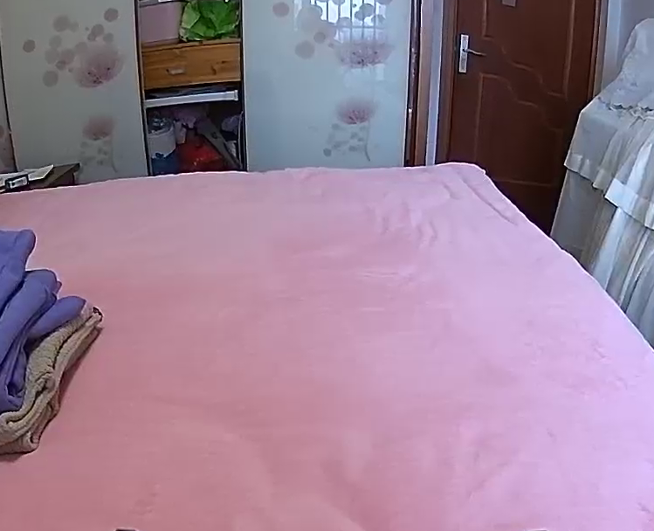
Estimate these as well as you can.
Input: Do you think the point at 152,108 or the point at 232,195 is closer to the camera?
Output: Looking at the point at 152,108 and the point at 232,195, the camera sits closer to the point at 232,195.
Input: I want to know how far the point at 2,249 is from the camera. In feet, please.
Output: The distance between the lens and the point at 2,249 is 2.1 ft.
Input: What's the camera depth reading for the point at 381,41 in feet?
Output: The point at 381,41 is at a depth of 6.7 ft.
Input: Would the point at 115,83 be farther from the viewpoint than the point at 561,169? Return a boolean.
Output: false
